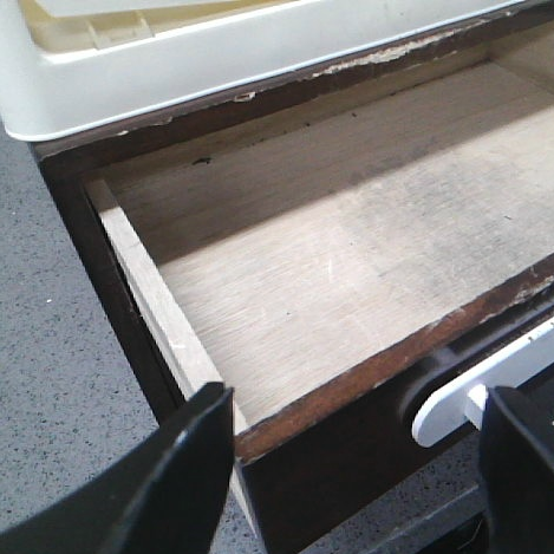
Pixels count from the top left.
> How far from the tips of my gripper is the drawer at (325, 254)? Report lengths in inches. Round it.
Approx. 8 inches
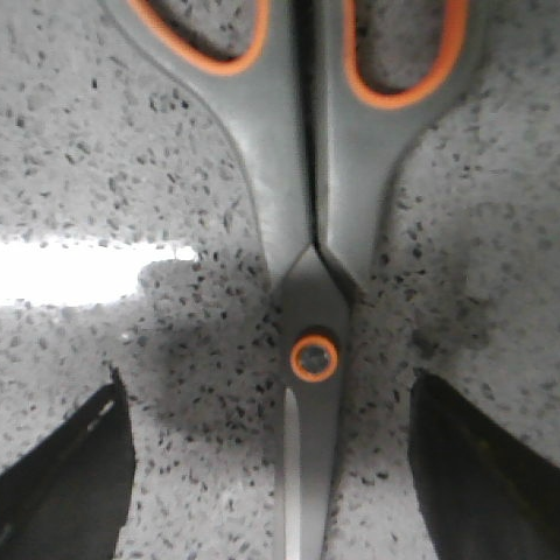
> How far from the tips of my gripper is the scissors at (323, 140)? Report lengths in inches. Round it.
Approx. 2 inches
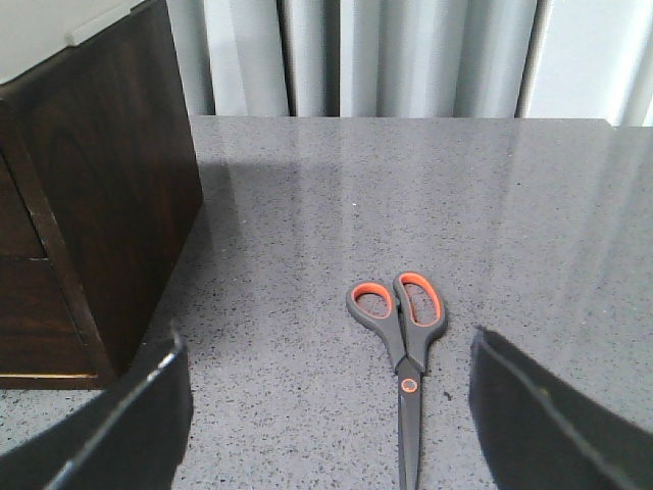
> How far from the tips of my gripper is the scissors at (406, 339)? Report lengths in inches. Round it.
Approx. 10 inches
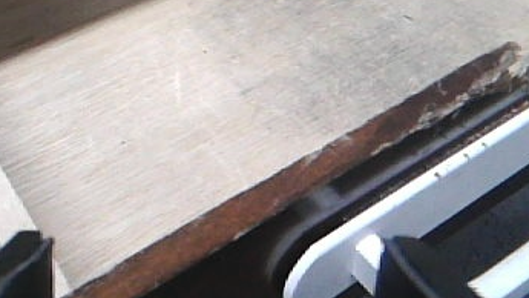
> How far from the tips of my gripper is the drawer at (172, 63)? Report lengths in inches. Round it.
Approx. 8 inches
